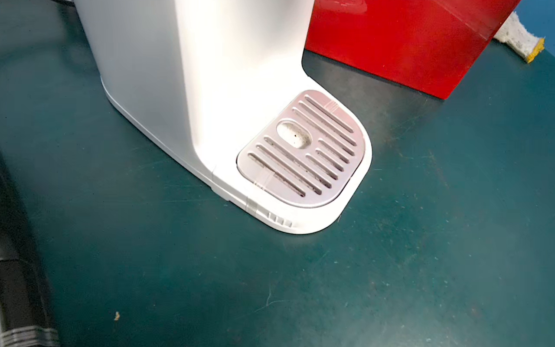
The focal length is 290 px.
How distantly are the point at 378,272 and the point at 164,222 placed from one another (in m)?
0.14

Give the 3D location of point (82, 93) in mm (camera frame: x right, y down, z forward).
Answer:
(-128, -50, 220)

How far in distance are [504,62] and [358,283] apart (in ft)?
1.13

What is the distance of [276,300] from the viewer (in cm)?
17.5

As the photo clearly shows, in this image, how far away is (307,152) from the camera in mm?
202

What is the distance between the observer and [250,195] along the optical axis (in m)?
0.18

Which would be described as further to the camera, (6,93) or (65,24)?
(65,24)

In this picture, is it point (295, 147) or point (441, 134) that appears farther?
point (441, 134)

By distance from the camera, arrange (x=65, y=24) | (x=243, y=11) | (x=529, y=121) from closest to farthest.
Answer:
(x=243, y=11), (x=65, y=24), (x=529, y=121)

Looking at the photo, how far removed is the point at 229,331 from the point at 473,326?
165mm

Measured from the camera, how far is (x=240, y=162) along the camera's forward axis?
0.19 meters

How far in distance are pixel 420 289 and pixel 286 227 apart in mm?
104

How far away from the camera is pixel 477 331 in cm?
18.1

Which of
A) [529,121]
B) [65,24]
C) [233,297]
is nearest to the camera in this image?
[233,297]

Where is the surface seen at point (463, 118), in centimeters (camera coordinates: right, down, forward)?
(19.1, -5.3, 27.4)

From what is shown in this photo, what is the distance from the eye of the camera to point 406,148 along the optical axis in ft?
0.80

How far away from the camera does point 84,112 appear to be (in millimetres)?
213

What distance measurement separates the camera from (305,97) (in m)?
0.23

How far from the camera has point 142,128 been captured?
0.21 m

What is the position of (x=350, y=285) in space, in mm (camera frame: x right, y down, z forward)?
(49, 70, 185)

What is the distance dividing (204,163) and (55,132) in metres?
0.10

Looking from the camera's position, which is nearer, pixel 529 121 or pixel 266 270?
pixel 266 270

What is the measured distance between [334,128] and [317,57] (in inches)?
3.68
